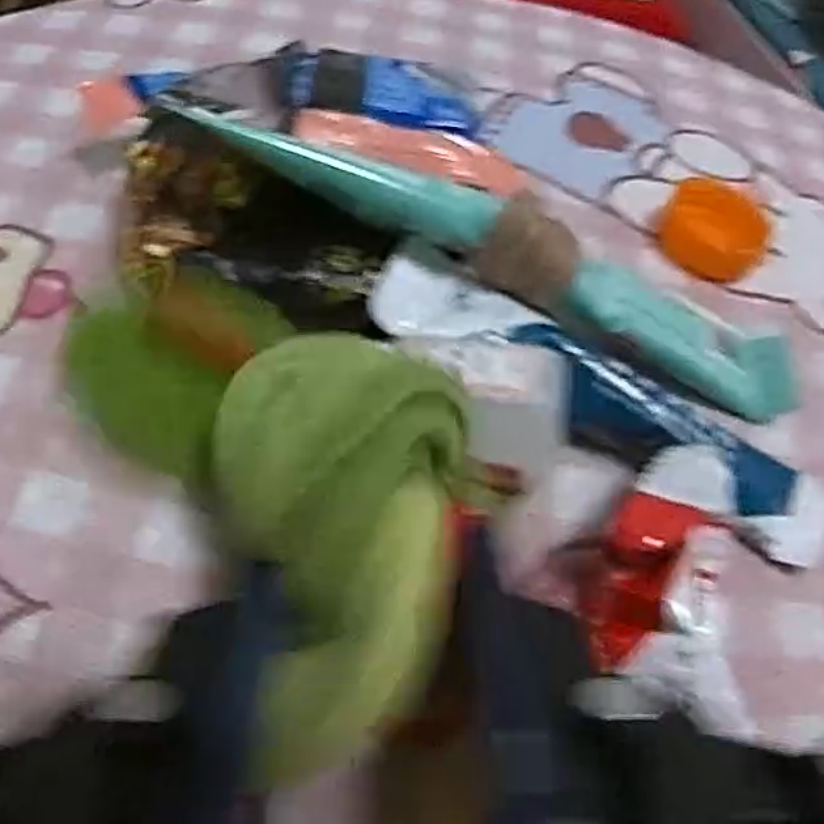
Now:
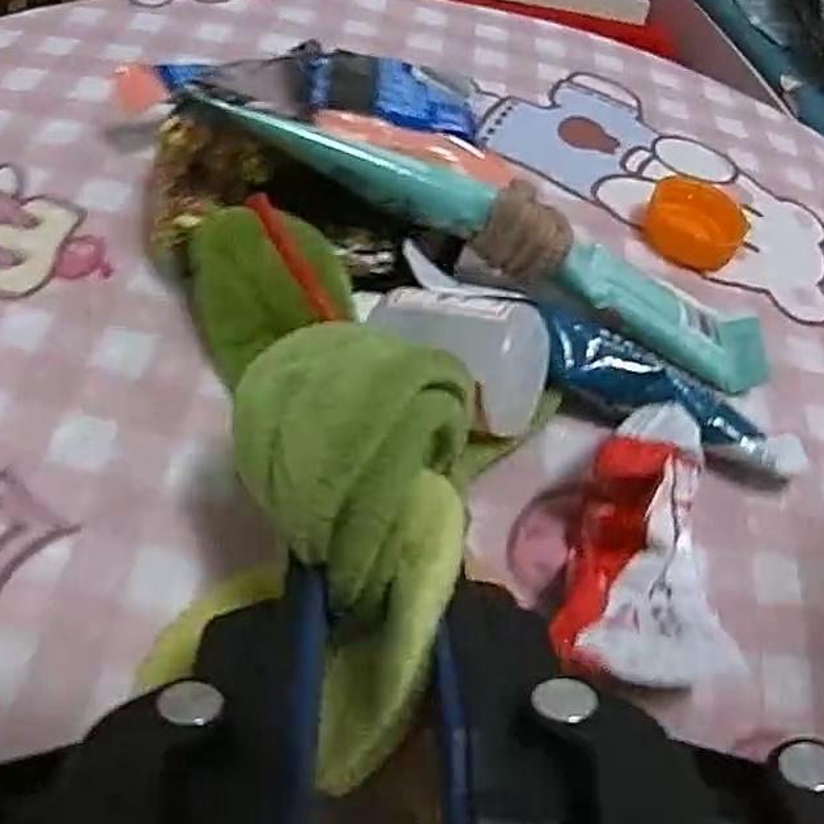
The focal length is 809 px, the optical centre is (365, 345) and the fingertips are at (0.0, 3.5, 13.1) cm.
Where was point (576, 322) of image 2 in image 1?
[586, 350]
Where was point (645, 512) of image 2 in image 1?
[664, 586]
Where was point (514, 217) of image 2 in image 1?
[518, 236]
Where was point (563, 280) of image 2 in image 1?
[572, 303]
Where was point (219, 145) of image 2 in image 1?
[192, 168]
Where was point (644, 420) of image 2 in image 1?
[666, 472]
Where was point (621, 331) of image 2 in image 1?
[636, 358]
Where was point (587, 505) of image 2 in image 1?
[604, 566]
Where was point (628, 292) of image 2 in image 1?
[643, 313]
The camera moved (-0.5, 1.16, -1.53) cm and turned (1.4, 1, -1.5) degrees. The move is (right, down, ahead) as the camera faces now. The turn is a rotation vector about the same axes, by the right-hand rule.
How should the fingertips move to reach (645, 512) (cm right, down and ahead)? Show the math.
Same point in image 1: (664, 586)
Lens distortion: large, but it has little effect on this depth
Without the rotation = (664, 586) rotated by (-1.4, -1, 1.5) degrees = (644, 614)
Parallax in y = 614 - 512 = 102 px
Pixels from centre = 614 - 345 = 269 px
Depth = (focal length * move down - pixels from centre * move ahead) / parallax = (809 * 1.16 - 269 * (-1.53)) / 102 = (938.44 - (-411.57)) / 102 = 1350.01 / 102 = 13.2 cm
Right of the camera: about 4.8 cm
Down from the camera: about 2.9 cm
Offset = (right, down, depth) - fingertips = (4.8, 2.9, 13.2) - (0.0, 3.5, 13.1) = (4.8, -0.6, 0.1) cm
If I closed now, would that point be between the fingertips? maybe
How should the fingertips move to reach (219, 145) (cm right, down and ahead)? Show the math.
Same point in image 1: (192, 168)
Lens distortion: small
Without the rotation = (192, 168) rotated by (-1.4, -1, 1.5) degrees = (183, 183)
Parallax in y = 183 - 145 = 38 px
Pixels from centre = 183 - 345 = -162 px
Depth = (focal length * move down - pixels from centre * move ahead) / parallax = (809 * 1.16 - (-162) * (-1.53)) / 38 = (938.44 - 247.86) / 38 = 690.58 / 38 = 18.2 cm
Right of the camera: about -3.4 cm
Down from the camera: about -4.7 cm
Offset = (right, down, depth) - fingertips = (-3.4, -4.7, 18.2) - (0.0, 3.5, 13.1) = (-3.4, -8.2, 5.1) cm
If I closed now, would that point be between the fingertips? no
